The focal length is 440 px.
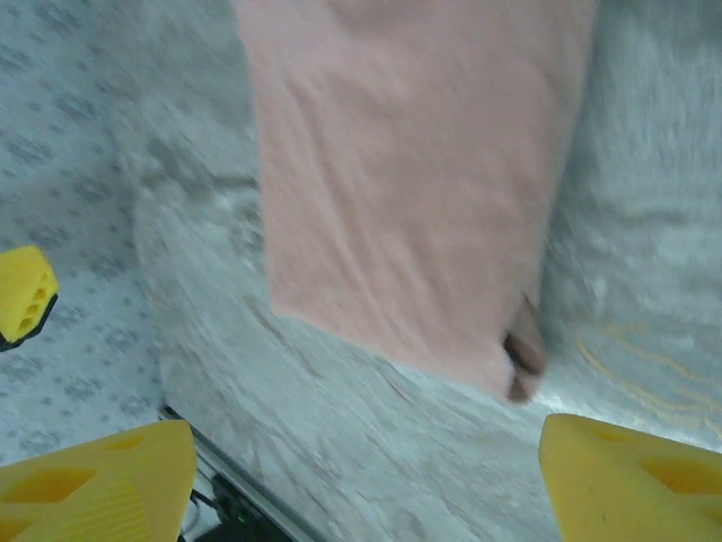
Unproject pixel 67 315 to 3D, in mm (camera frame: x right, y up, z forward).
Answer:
(-428, -64, 632)

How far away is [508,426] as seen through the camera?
23.3 cm

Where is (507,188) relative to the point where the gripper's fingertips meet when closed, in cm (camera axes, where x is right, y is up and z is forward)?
(5.7, 6.9, 8.4)

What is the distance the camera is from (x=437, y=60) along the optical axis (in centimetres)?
19.8

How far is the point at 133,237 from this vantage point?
68.4 centimetres

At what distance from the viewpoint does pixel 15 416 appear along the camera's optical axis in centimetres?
60.1

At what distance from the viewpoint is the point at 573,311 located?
0.196m

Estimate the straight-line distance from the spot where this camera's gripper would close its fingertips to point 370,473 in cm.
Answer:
26.9

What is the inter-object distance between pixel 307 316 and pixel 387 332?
8.5cm

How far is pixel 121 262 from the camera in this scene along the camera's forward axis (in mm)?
676

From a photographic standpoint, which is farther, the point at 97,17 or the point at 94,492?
the point at 97,17

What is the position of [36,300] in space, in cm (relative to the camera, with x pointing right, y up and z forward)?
(-20.8, -1.9, 27.9)

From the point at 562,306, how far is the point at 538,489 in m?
0.102

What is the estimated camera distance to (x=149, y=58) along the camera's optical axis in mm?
470

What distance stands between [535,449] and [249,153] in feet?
0.976

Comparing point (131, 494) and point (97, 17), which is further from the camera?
point (97, 17)

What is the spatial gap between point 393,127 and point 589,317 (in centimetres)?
13.0

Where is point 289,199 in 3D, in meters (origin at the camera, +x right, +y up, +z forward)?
(-0.052, 0.051, 0.311)

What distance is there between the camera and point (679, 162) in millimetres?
157

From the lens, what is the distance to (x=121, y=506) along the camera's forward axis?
68 millimetres

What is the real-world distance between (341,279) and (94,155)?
55.0 centimetres

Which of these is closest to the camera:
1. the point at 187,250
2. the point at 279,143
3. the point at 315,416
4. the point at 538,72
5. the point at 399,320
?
the point at 538,72

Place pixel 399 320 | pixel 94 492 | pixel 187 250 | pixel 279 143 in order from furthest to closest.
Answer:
pixel 187 250, pixel 279 143, pixel 399 320, pixel 94 492

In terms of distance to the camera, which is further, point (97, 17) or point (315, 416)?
point (97, 17)

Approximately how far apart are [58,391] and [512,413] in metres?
0.666

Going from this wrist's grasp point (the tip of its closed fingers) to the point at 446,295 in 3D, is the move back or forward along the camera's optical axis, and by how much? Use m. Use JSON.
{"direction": "forward", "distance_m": 0.110}

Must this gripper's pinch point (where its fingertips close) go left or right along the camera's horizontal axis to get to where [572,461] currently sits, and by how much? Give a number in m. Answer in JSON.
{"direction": "right", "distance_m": 0.038}
